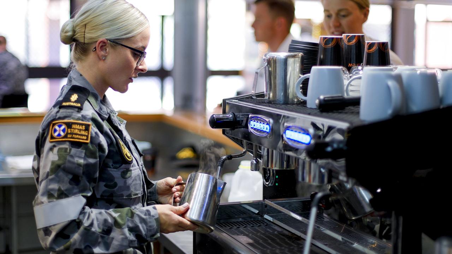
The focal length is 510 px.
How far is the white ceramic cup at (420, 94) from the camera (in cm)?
93.0
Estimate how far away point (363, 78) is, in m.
1.08
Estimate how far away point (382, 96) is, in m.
0.89
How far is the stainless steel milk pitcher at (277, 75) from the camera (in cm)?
119.6
